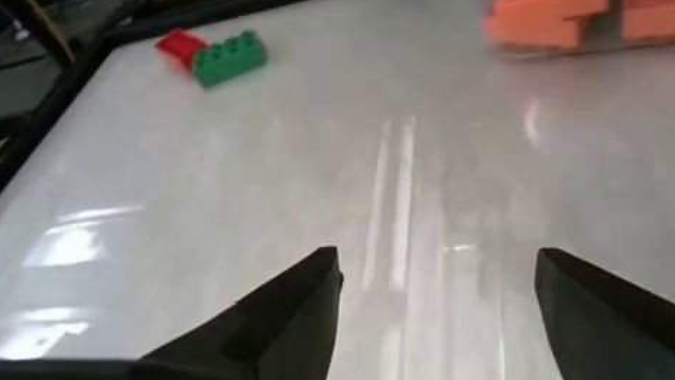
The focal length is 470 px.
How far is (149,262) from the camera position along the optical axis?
0.33 meters

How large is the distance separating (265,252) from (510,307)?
0.494 feet

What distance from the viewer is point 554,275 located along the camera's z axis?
0.09 m

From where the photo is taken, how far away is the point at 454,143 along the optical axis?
0.954 feet

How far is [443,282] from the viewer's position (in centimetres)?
23.6

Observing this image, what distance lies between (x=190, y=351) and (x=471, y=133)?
257mm

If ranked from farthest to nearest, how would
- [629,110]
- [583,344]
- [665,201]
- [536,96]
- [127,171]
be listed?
[127,171], [536,96], [629,110], [665,201], [583,344]

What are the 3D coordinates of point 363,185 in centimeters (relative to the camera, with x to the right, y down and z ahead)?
(1.7, -0.3, 29.8)

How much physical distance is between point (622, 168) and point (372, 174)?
0.14 m

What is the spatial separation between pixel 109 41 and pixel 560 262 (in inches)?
24.65

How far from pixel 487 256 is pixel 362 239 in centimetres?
7.3

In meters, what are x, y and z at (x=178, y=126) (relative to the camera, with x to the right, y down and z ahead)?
(-0.139, -0.056, 0.426)

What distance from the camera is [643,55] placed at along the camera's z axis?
27.6cm

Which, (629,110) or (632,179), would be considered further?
(629,110)

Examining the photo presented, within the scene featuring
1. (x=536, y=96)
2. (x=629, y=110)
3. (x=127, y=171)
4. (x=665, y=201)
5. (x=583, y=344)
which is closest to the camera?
(x=583, y=344)

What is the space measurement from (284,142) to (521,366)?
22.8cm

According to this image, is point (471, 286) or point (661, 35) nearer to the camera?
point (471, 286)

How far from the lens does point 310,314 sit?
0.271 feet

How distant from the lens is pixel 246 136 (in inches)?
14.86

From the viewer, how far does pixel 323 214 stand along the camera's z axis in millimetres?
296

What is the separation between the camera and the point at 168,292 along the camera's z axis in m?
0.30

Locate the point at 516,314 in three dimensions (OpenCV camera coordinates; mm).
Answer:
(84, 58, 211)

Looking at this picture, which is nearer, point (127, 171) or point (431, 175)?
point (431, 175)
